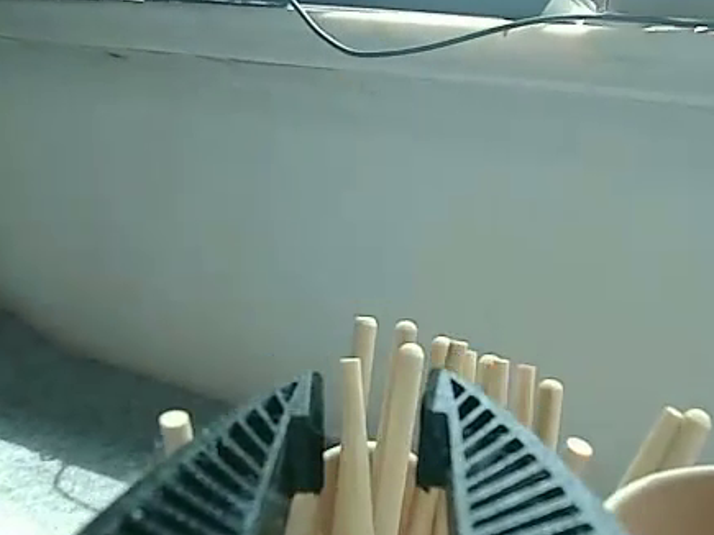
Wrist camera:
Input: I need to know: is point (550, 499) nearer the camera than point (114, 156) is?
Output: Yes
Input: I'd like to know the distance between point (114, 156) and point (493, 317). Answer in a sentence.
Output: A string stretched from point (114, 156) to point (493, 317) would measure 302 millimeters.
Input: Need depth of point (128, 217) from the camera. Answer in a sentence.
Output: The z-distance from the camera to point (128, 217) is 547 millimeters.
